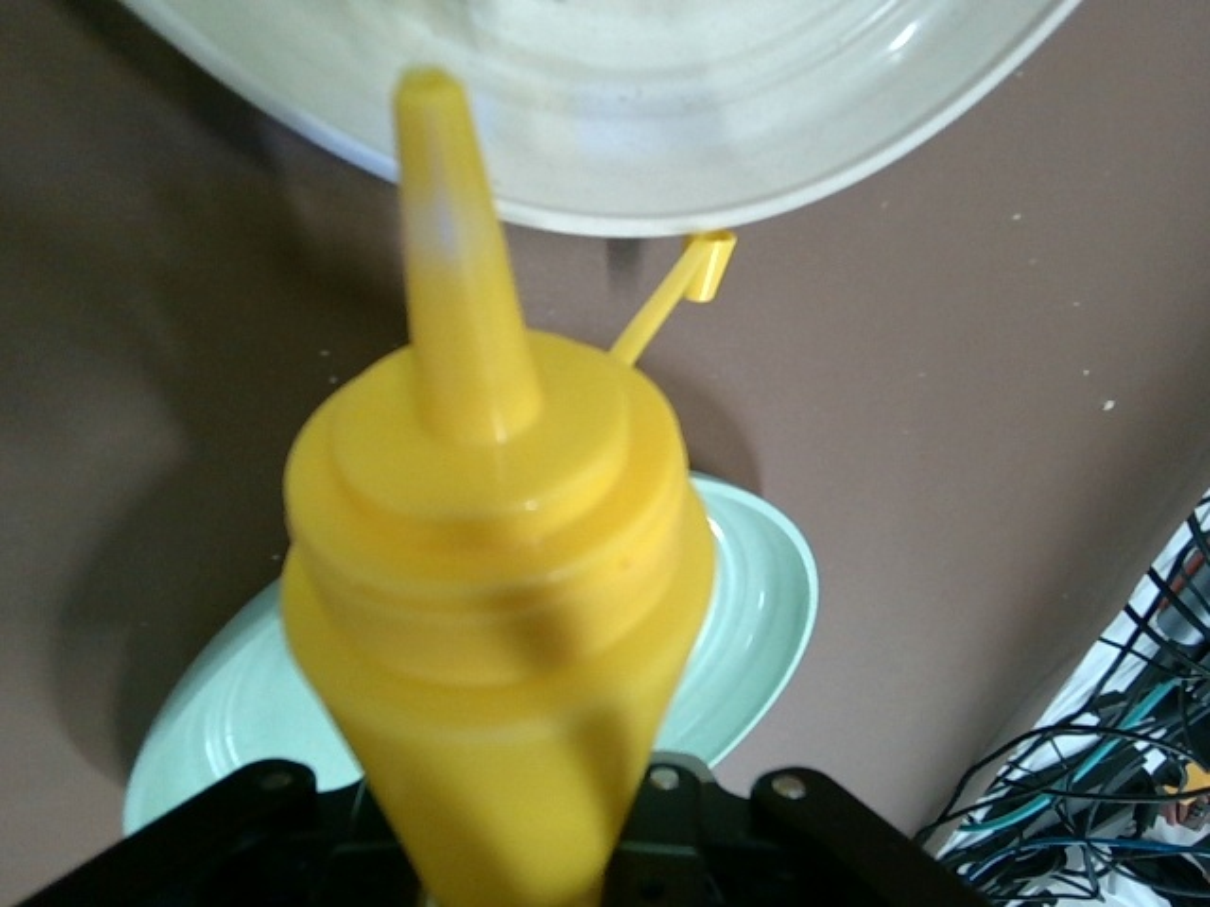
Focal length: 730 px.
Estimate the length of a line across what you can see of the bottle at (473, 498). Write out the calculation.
Physical size: about 5.9 cm
Edge pixels: (294, 445), (713, 569)
Apparent size = sqrt((713 - 294)^2 + (569 - 445)^2) = 437 px
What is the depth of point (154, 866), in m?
0.09
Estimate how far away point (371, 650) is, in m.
0.08
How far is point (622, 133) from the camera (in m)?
0.13
